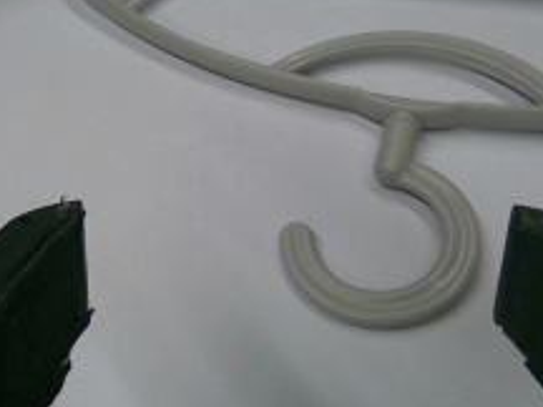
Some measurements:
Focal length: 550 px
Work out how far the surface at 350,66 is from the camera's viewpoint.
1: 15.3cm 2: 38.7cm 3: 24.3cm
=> 3
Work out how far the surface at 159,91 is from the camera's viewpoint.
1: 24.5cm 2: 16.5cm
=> 1
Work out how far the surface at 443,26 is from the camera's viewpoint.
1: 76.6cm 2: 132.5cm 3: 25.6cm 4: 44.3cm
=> 3
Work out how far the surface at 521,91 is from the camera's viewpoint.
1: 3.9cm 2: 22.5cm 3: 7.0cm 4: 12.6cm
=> 2
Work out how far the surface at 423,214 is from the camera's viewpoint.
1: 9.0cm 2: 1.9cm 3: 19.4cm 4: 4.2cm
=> 3
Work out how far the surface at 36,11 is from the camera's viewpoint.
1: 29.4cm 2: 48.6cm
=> 1
